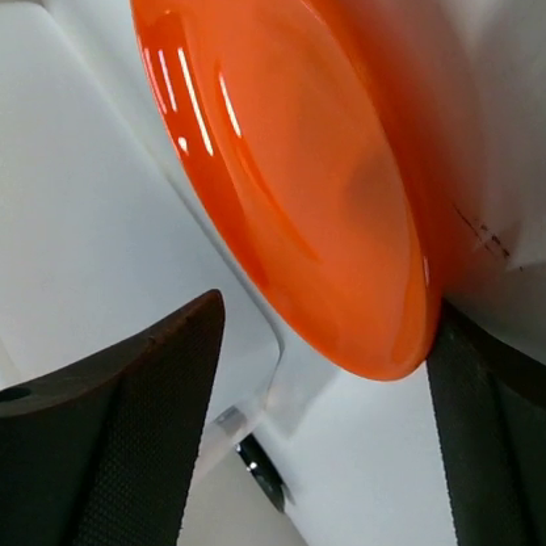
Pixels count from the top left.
The lateral offset of the orange plate at <265, 89> from the gripper fingertips is 17 millimeters to the left.
The orange plate at <265, 89> sits 151 millimeters from the camera.
